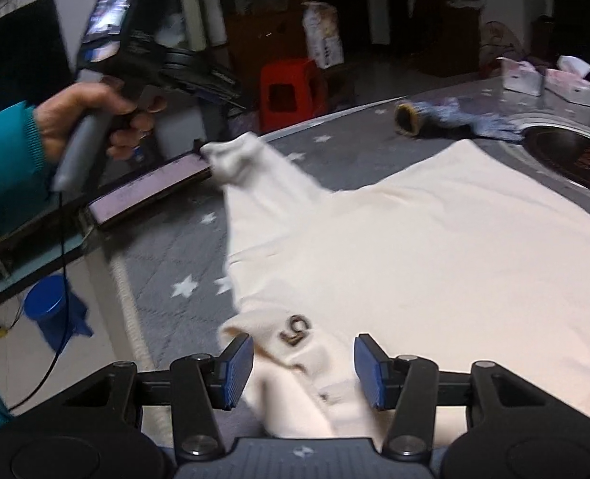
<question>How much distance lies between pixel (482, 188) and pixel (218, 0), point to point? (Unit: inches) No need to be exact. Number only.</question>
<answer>77</answer>
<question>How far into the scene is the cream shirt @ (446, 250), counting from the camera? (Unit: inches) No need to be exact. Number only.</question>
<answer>10</answer>
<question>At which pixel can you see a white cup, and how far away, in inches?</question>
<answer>not in view</answer>
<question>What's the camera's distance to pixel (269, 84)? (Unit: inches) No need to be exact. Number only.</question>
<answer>76</answer>
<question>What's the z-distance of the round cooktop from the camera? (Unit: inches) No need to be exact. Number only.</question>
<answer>14</answer>
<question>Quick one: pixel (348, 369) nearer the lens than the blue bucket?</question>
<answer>yes</answer>
